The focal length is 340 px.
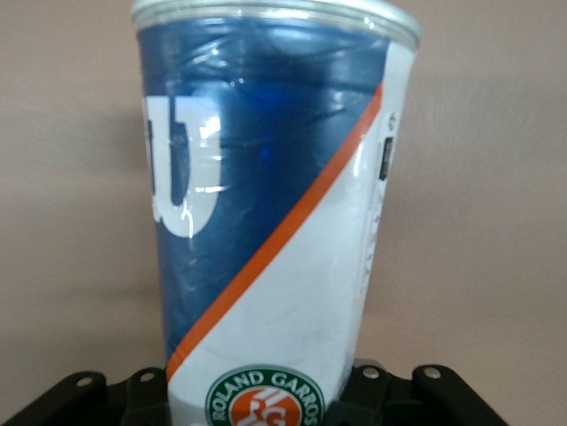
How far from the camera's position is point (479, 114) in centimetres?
17.5

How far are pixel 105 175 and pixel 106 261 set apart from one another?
53 mm

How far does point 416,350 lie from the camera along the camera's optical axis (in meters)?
0.209

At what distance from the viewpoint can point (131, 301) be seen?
8.38 inches

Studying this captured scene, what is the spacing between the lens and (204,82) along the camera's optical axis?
7.7 centimetres

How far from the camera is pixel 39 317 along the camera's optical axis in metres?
0.220

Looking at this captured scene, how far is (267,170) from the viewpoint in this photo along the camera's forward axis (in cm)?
8.0

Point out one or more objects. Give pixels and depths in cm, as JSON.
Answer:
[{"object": "navy-and-white tennis can", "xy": [266, 222], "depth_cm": 8.3}]

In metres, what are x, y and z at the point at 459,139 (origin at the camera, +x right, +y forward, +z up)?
(0.091, 0.179, 0.039)

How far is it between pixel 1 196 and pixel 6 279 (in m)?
0.054

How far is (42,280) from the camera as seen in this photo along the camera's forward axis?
8.39 inches

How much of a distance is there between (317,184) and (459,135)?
0.131 meters

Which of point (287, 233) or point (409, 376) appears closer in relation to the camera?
point (287, 233)

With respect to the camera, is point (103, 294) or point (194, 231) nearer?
point (194, 231)

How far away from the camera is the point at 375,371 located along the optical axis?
112 millimetres

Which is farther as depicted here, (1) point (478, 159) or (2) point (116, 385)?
(1) point (478, 159)

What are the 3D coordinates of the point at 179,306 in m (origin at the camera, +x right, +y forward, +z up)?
(-0.029, 0.094, -0.025)

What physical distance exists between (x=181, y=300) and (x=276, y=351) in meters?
0.029
